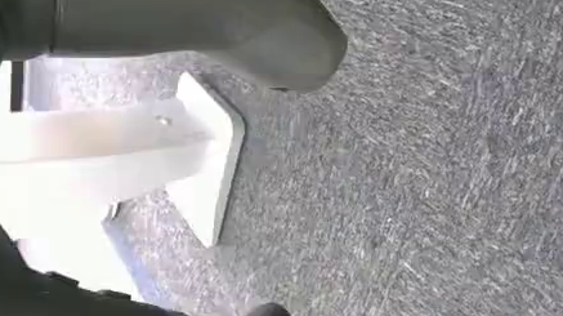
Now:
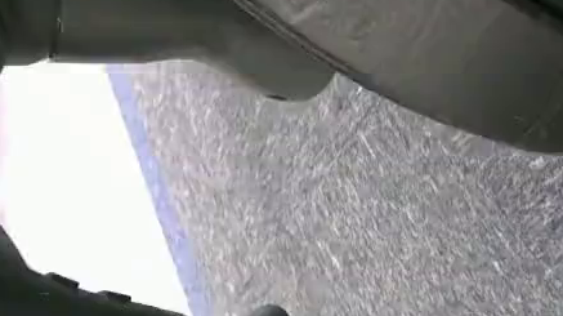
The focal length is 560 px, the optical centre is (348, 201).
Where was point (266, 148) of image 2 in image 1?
[312, 312]
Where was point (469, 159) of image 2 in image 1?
[522, 244]
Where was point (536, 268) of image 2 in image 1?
out of view
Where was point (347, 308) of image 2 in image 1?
out of view
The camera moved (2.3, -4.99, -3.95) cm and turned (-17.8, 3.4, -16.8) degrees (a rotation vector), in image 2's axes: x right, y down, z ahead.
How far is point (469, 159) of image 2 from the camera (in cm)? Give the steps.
Same point in image 1: (522, 244)
Lens distortion: small
With the camera's turn undone = (522, 244) rotated by (17.8, -3.4, 16.8) degrees = (494, 115)
Disparity in y = 115 - 159 = -44 px
Pixels from centre = 115 - 201 = -86 px
Depth = (focal length * move down - pixels from centre * move ahead) / disparity = (560 * (-4.99) - (-86) * (-3.95)) / (-44) = (-2794.4 - 339.7) / (-44) = -3134.1 / (-44) = 71.2 cm
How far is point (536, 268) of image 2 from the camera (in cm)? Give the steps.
Same point in image 1: out of view, so can't triangulate
Depth by eye ~ 66.0 cm
